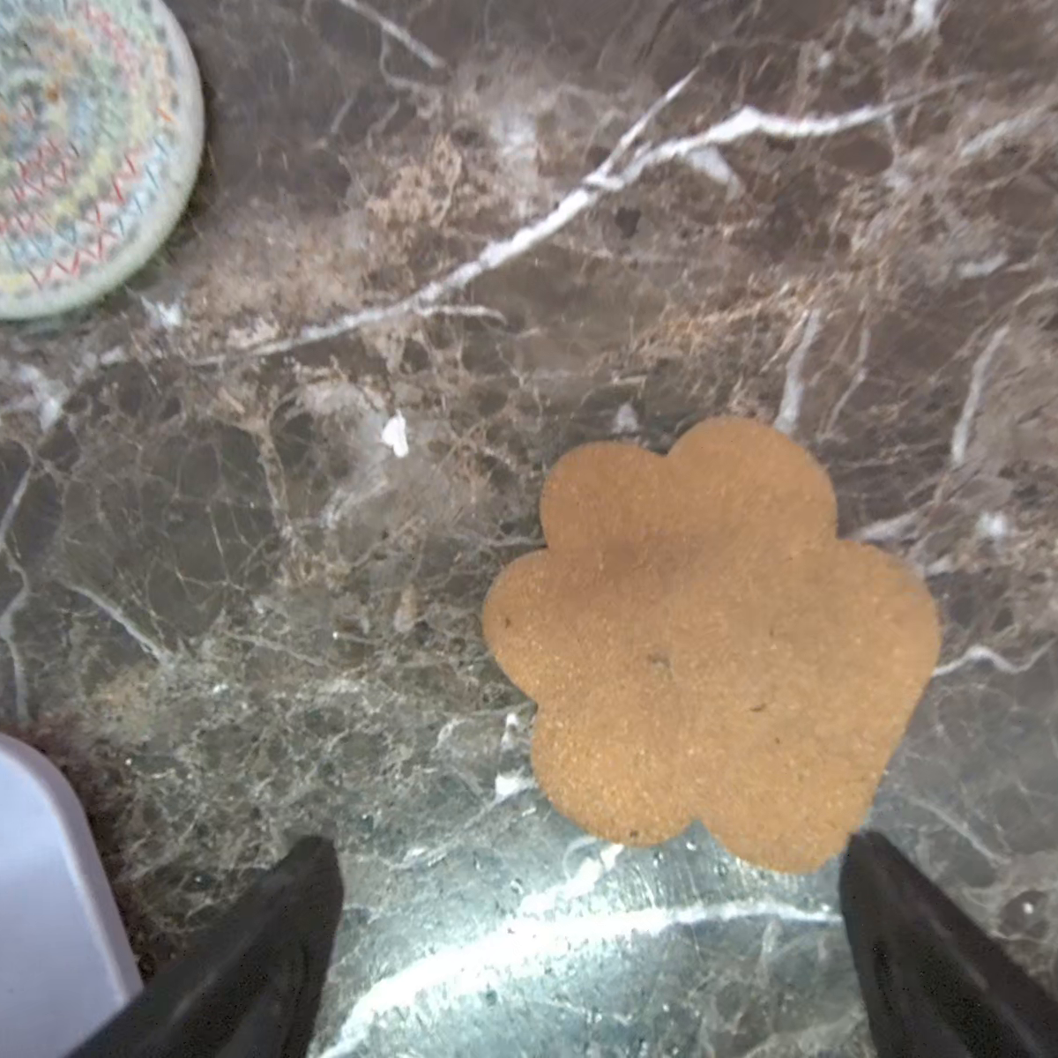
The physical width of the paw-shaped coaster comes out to 11.9 cm.
